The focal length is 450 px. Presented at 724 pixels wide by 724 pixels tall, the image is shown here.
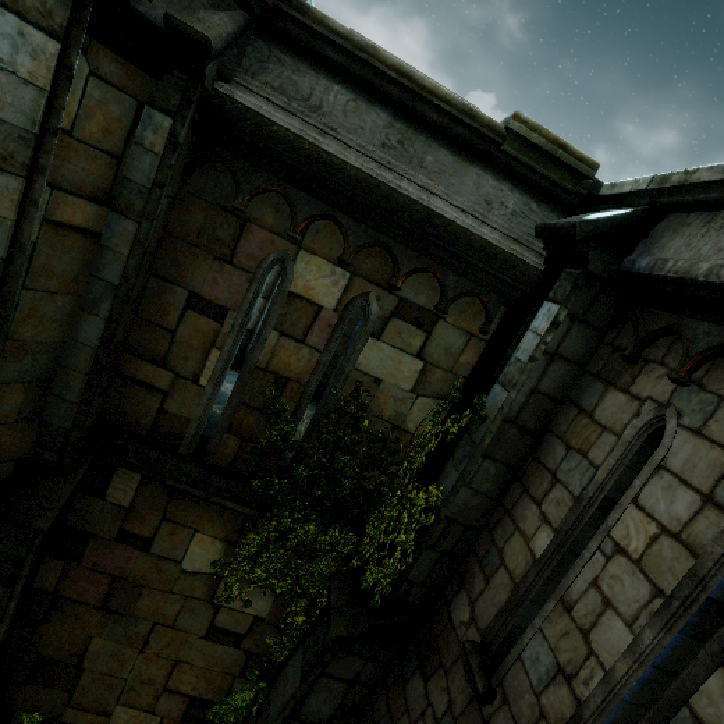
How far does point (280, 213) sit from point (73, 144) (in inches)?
67.4

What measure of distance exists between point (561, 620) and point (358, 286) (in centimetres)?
340

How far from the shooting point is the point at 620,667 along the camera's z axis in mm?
2551

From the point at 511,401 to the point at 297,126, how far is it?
316 centimetres

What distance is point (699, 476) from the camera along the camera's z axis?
262 cm

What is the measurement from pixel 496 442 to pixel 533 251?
77.8 inches

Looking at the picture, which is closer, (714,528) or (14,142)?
(714,528)

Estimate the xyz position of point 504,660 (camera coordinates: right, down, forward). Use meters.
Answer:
(1.12, 2.33, 3.40)

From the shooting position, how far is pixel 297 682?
16.3 ft

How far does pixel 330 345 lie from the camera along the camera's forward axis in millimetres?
4819

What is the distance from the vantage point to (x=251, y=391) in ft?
16.2

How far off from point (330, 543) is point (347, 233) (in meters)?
3.54

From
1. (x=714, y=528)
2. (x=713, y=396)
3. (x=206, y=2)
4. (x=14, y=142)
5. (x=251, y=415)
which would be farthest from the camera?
(x=251, y=415)

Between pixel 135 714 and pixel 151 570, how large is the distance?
2100 mm

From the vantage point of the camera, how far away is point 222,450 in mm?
5118

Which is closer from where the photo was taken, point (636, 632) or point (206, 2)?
point (636, 632)

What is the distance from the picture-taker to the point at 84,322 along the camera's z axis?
4206 millimetres

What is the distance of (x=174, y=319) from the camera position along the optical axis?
184 inches

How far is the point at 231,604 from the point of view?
550 cm

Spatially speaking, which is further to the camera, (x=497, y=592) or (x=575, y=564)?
(x=497, y=592)

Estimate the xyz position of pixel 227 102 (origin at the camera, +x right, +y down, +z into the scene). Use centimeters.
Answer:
(-114, -221, 388)

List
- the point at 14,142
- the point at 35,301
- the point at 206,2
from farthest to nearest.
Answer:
1. the point at 35,301
2. the point at 206,2
3. the point at 14,142

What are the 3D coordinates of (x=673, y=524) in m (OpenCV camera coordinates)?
(1.90, 0.99, 2.65)
